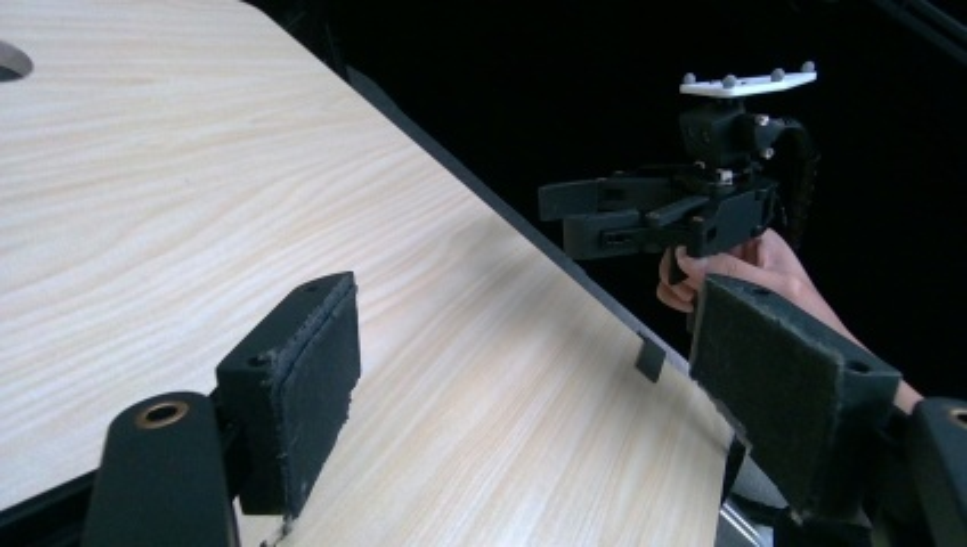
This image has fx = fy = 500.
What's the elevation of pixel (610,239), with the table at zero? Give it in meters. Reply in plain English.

It's 0.110 meters up.

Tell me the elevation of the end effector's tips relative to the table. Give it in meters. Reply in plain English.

The drop is 0.158 meters.

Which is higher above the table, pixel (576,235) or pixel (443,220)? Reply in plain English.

It's pixel (576,235).

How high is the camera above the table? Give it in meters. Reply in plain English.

It's 0.227 meters up.

